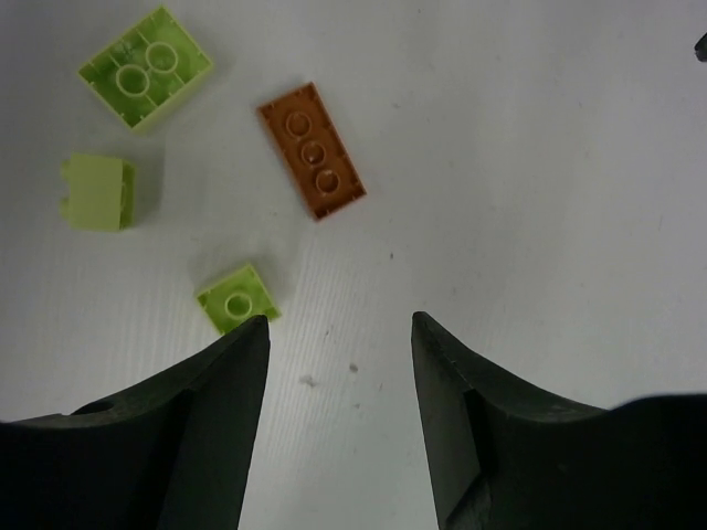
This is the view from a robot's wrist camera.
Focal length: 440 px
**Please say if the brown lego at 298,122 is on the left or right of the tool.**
left

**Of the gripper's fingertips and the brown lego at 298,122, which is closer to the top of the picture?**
the brown lego at 298,122

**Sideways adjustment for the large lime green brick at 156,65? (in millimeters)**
left 83 millimeters

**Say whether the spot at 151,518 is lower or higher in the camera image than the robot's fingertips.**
lower

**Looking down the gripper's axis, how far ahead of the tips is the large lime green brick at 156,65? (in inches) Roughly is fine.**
4 inches

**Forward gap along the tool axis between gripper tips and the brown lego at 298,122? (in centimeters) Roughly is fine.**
12 centimeters

